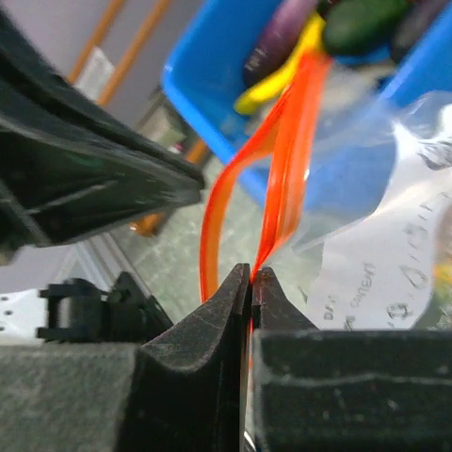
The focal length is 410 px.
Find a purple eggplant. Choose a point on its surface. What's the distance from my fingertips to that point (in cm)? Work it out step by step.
Where the fingertips would meet: at (254, 275), depth ≈ 14.9 cm
Purple eggplant: at (278, 40), depth ≈ 48.9 cm
Forward = object depth - fingertip depth = 48.9 - 14.9 = 34.0 cm
Right of the fingertips ≈ 1.6 cm
Down from the fingertips ≈ -24.0 cm
Distance = sqrt(forward^2 + right^2 + down^2) = sqrt(34.0^2 + 1.6^2 + (-24.0)^2) = 41.6 cm
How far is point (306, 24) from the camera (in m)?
0.485
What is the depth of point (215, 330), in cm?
9.0
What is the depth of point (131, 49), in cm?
50.9
